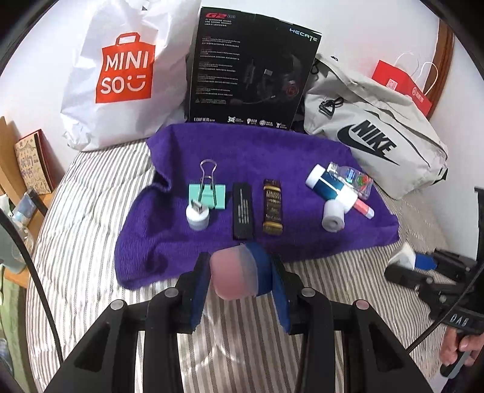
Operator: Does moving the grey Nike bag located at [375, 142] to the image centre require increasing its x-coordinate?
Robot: no
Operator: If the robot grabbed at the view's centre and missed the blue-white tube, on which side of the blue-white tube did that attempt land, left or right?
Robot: left
